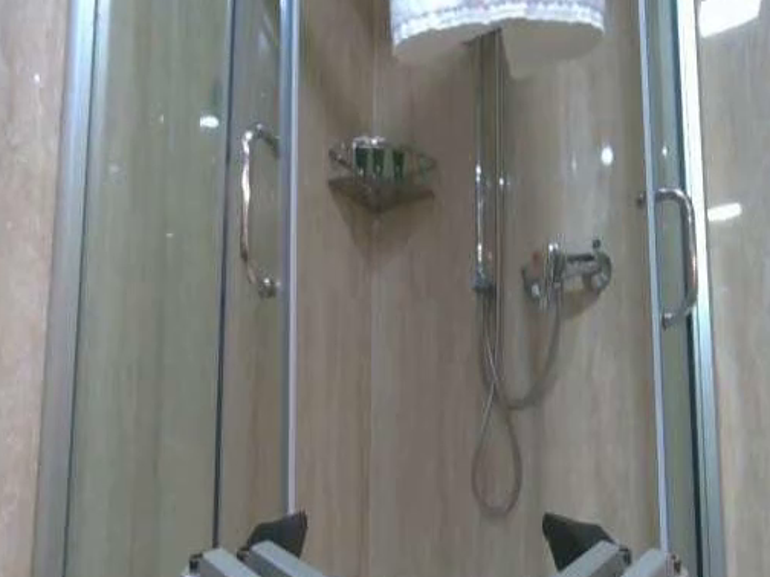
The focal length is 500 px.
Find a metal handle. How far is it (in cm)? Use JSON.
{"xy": [265, 283], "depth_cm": 57.4}
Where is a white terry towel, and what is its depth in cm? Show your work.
Pixel: (550, 26)
Endpoints: (393, 33), (602, 33)
Apparent size = 602 - 393 = 209 px
Actual size: about 21.2 cm
Depth = focal length * actual size / apparent size = 500 * 21.2 / 209 = 50.7 cm
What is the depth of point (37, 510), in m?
0.707
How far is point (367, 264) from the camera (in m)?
1.457
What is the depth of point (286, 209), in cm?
57.5
